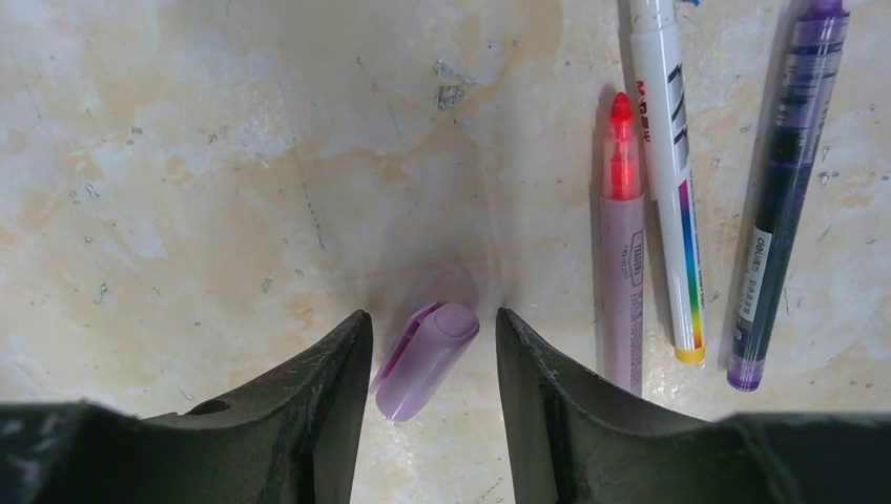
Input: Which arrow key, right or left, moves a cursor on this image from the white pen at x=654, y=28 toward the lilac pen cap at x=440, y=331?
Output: left
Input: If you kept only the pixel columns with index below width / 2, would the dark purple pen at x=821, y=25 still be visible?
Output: no
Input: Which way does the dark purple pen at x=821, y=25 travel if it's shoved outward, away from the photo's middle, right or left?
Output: right
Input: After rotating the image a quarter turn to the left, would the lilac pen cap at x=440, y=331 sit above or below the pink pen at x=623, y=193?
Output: below
